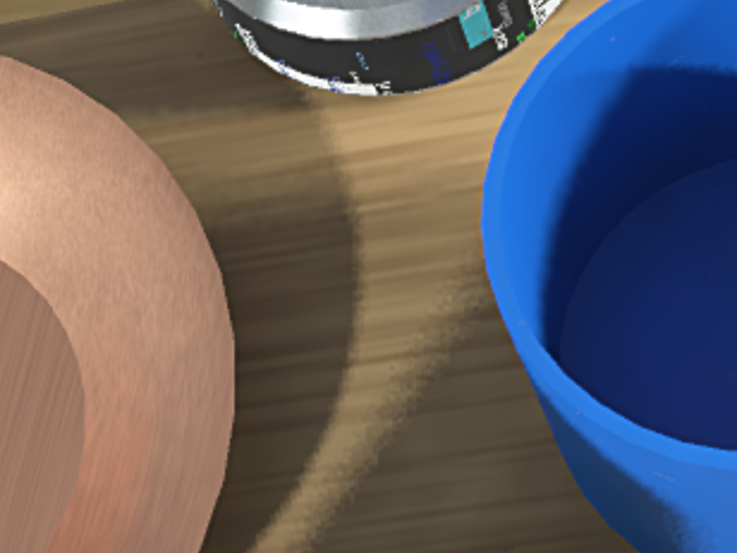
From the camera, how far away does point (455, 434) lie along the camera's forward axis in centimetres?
50.2

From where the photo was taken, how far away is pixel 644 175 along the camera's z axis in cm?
49.8

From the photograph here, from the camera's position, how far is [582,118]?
1.508ft

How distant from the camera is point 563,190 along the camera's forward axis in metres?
0.472

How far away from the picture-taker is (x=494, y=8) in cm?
50.6
